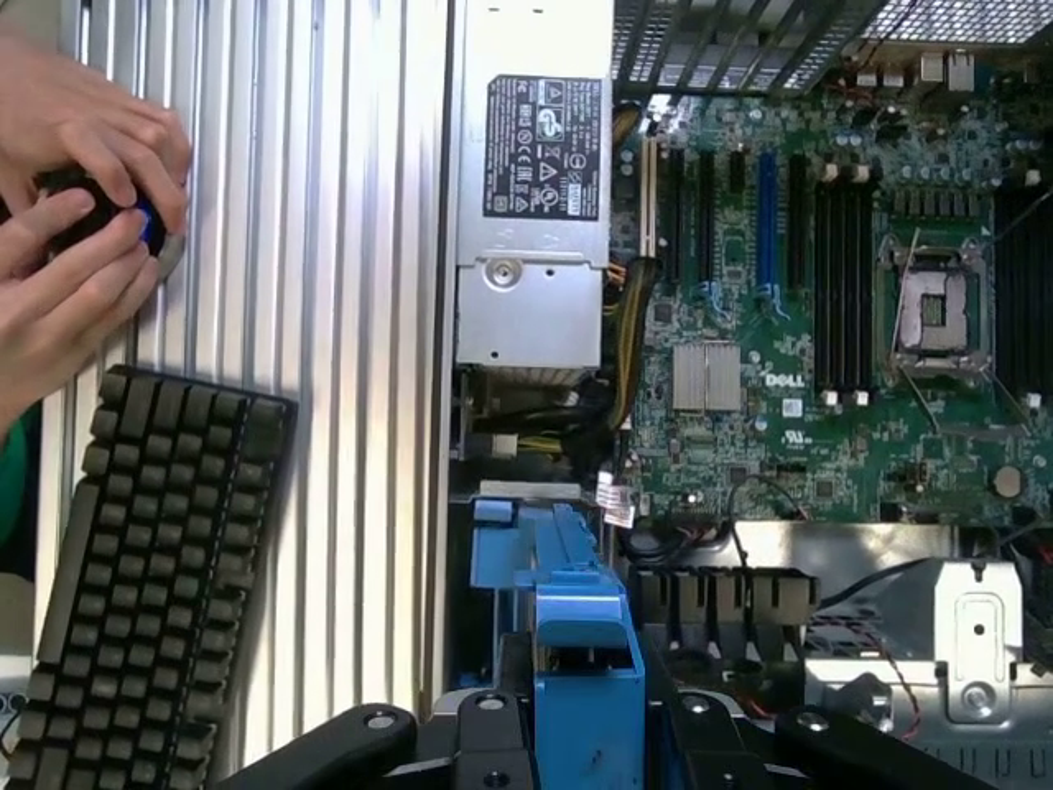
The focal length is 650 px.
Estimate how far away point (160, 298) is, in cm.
44.1
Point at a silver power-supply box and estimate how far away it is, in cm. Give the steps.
Position in the image: (532, 102)
Endpoints: (452, 189), (609, 192)
Size in pixels = sqrt((609 - 452)^2 + (192 - 189)^2) = 157 px
True size: about 6.7 cm
Depth = focal length * true size / size in pixels = 650 * 6.7 / 157 = 27.7 cm
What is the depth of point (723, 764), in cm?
8.2
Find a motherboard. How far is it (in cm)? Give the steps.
Position in the image: (849, 328)
Endpoints: (833, 91), (833, 520)
Size in pixels = 520 - 91 = 429 px
True size: about 28.7 cm
Depth = focal length * true size / size in pixels = 650 * 28.7 / 429 = 43.5 cm
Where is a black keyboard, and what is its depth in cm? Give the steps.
Position in the image: (173, 506)
Endpoints: (58, 572), (242, 617)
Size in pixels = sqrt((242 - 58)^2 + (617 - 572)^2) = 189 px
True size: about 11.7 cm
Depth = focal length * true size / size in pixels = 650 * 11.7 / 189 = 40.2 cm
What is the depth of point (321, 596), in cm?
43.9
